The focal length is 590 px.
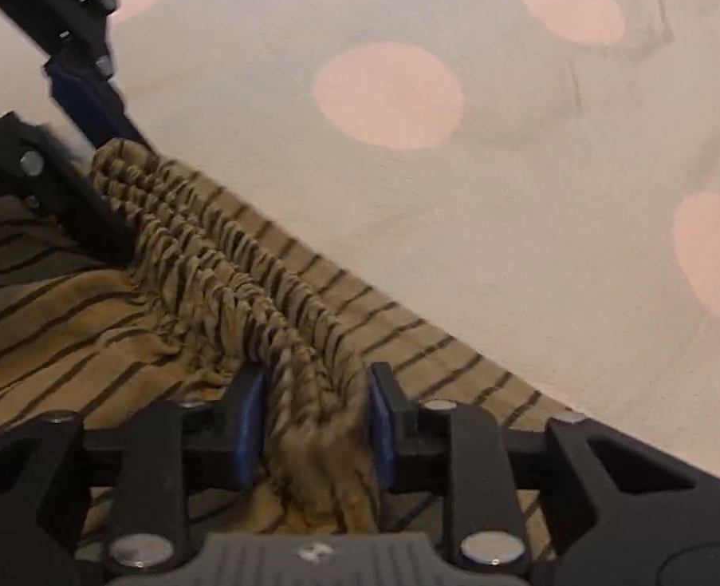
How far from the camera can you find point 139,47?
0.273 m

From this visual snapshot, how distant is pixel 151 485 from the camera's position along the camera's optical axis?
7.0cm

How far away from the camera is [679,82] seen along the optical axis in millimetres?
289

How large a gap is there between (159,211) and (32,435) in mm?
116

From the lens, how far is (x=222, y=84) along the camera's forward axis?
0.262m

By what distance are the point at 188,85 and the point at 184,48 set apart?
0.029m

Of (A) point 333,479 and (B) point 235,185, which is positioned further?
(B) point 235,185

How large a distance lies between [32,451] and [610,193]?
0.242m

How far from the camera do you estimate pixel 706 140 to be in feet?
0.882

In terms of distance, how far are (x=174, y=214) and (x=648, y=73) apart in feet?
0.863

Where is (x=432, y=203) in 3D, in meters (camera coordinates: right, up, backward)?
(0.029, 0.035, -0.237)

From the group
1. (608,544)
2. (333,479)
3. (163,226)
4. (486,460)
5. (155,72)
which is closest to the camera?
(608,544)

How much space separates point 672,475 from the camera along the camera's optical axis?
0.073 metres

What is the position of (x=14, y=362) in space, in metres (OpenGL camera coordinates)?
(-0.096, -0.021, -0.147)

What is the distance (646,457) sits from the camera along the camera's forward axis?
7.8 cm

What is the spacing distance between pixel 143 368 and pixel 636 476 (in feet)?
0.409

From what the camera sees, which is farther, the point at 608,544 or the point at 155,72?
the point at 155,72

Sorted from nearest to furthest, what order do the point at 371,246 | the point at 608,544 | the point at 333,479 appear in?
1. the point at 608,544
2. the point at 333,479
3. the point at 371,246

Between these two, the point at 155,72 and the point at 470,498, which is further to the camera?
the point at 155,72

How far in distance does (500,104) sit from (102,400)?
214mm

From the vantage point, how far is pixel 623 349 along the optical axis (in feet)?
0.694

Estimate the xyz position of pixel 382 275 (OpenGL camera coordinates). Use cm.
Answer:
(0.8, 0.7, -22.1)

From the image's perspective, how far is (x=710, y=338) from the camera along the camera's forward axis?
215mm
